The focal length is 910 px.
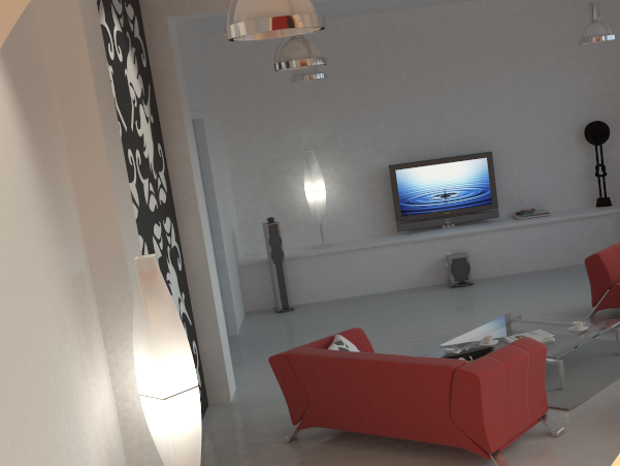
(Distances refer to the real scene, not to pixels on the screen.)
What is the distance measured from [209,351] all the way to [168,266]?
3.68ft

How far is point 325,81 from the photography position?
11.9m

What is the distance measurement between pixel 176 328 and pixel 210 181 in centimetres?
563

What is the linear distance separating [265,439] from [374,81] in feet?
20.3

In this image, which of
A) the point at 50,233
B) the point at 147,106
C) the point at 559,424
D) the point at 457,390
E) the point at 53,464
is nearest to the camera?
the point at 53,464

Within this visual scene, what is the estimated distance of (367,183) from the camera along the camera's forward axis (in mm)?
12091

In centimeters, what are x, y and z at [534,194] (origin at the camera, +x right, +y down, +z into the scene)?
(301, -51, 1206)

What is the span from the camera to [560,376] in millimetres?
6982

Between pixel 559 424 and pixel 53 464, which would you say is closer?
pixel 53 464

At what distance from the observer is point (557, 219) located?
11.4 m

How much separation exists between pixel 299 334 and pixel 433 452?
160 inches

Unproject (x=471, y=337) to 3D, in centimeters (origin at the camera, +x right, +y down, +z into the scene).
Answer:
(141, 91, 785)

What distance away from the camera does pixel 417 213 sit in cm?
1189

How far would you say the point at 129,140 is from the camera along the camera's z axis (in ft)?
21.4

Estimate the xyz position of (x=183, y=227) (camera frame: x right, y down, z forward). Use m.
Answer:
(-1.07, -0.04, 7.87)

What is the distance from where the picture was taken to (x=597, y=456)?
224 inches

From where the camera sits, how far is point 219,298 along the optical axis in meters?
8.25

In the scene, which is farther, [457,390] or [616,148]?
[616,148]

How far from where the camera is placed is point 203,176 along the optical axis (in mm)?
10337

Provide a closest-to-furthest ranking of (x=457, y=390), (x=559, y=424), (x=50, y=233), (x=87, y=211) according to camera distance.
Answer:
1. (x=50, y=233)
2. (x=87, y=211)
3. (x=457, y=390)
4. (x=559, y=424)

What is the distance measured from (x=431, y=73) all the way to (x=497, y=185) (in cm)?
171

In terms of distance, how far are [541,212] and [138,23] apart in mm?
6300
